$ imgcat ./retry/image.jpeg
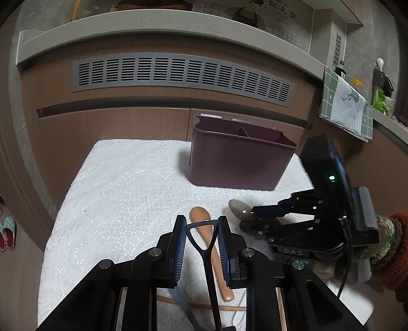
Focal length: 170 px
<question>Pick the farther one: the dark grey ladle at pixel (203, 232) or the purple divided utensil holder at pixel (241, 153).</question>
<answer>purple divided utensil holder</answer>
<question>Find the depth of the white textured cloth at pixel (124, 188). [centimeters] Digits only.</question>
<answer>26</answer>
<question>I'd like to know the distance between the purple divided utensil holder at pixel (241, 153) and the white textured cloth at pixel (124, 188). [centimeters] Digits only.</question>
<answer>20</answer>
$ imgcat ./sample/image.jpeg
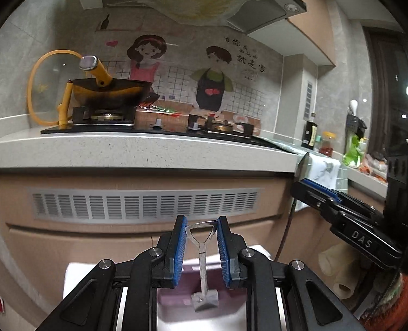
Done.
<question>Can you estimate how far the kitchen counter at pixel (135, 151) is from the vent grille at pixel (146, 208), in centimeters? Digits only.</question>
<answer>13</answer>
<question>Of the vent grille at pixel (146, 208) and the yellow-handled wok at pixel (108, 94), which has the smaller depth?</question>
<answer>vent grille</answer>
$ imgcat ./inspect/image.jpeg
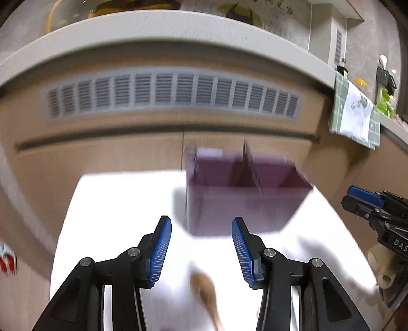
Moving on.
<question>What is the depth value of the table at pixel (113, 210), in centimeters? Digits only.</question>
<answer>25</answer>
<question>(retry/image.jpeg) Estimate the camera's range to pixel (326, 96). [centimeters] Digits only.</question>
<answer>40</answer>
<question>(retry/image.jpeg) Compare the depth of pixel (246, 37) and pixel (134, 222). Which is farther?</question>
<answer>pixel (246, 37)</answer>
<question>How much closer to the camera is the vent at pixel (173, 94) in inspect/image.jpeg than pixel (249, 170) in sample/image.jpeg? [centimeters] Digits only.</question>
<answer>9</answer>
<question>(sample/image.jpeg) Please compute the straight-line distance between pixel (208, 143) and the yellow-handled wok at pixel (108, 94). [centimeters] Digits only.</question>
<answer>34</answer>
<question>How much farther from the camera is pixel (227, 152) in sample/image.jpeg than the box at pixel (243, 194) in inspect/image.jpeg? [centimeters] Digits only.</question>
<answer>14</answer>
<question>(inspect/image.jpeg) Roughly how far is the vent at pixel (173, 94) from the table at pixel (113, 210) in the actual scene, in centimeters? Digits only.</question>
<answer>23</answer>
